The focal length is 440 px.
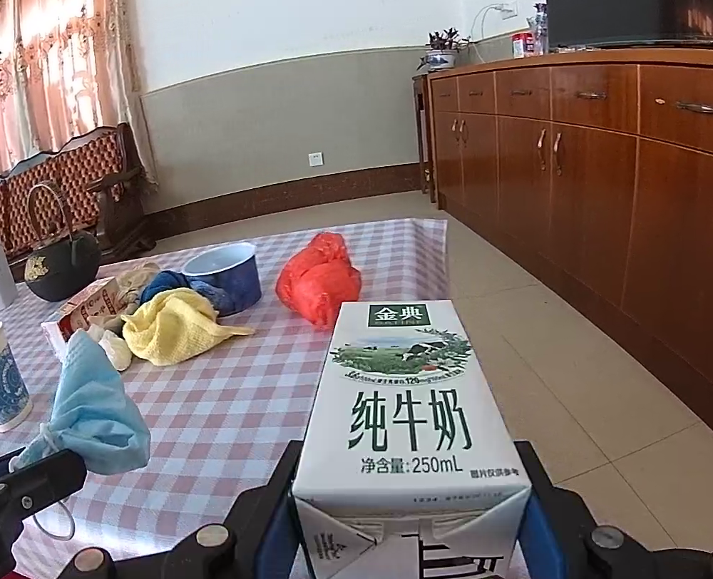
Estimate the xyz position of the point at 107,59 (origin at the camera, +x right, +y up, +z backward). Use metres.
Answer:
(-1.656, 1.531, -2.239)

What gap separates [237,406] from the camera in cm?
29.0

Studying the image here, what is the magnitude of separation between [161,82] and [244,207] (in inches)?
40.86

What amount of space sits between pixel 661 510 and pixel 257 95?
2.775m

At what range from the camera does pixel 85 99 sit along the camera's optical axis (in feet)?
7.552

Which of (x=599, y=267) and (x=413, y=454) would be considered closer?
(x=413, y=454)

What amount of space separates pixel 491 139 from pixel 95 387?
1659mm

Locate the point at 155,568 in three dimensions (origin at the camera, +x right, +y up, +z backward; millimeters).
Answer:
(-42, -52, -66)

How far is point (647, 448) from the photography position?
27.09 inches

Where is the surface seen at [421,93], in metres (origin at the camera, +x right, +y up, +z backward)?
(0.357, 1.186, -2.433)

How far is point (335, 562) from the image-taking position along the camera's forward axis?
0.093m

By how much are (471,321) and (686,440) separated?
69.3 centimetres

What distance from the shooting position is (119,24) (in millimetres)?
2132

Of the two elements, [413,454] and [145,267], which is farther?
[145,267]

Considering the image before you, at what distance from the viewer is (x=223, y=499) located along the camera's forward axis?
8.36 inches

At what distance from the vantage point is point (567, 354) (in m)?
1.023

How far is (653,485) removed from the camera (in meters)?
0.607

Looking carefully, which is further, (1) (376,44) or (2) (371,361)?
(1) (376,44)

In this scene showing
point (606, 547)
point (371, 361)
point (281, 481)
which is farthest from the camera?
point (371, 361)

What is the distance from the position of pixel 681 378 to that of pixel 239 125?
263.1 centimetres

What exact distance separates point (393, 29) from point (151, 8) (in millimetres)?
1576

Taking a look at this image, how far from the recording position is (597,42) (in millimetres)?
1142

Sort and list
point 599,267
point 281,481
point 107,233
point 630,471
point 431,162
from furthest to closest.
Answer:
point 431,162 > point 107,233 > point 599,267 > point 630,471 > point 281,481
